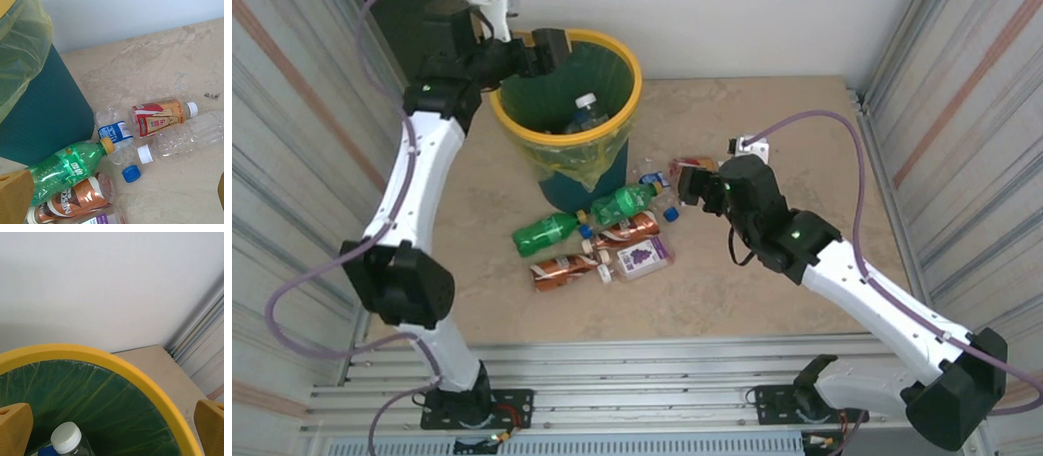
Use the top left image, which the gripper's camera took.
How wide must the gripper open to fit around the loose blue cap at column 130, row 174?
I'd say 0.030 m.
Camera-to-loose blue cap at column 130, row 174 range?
I'd say 0.327 m.
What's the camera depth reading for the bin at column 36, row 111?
Somewhere near 0.268 m.
